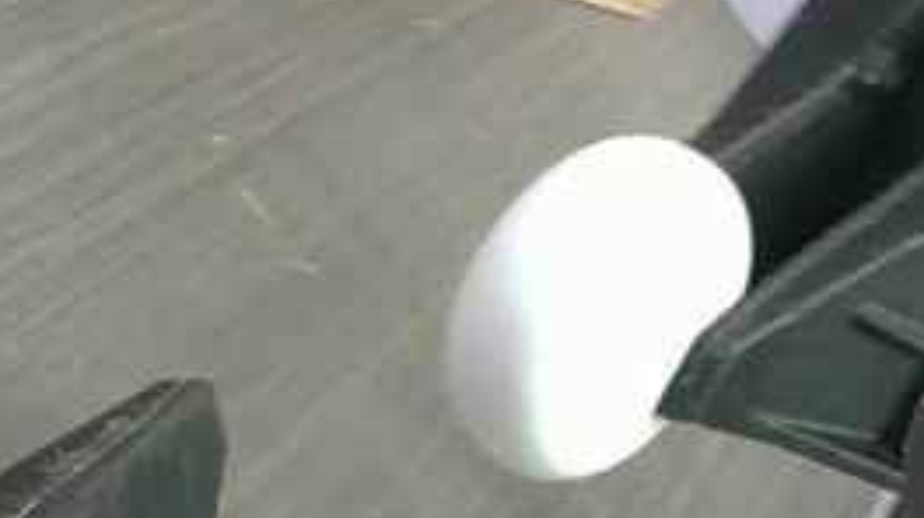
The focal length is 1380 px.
8 cm of clearance, enough for the case?
[a] No
[b] Yes
-> b
What is the real-world size of the case at its longest?
[a] 4.8 cm
[b] 3.3 cm
[c] 9.9 cm
[d] 6.9 cm
-> a
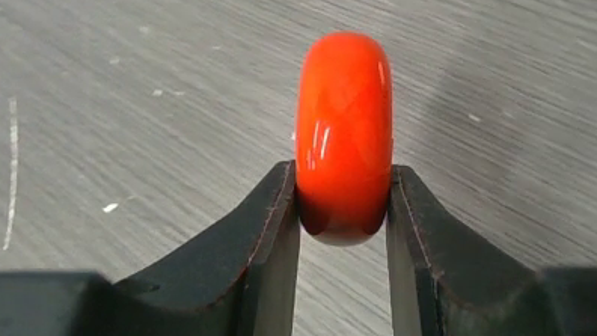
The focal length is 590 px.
0.9 cm of clearance, enough for the red-orange round puck?
[a] No
[b] Yes
-> a
What is the real-world size of the red-orange round puck at its longest?
[a] 10.2 cm
[b] 4.8 cm
[c] 7.0 cm
[d] 14.9 cm
-> b
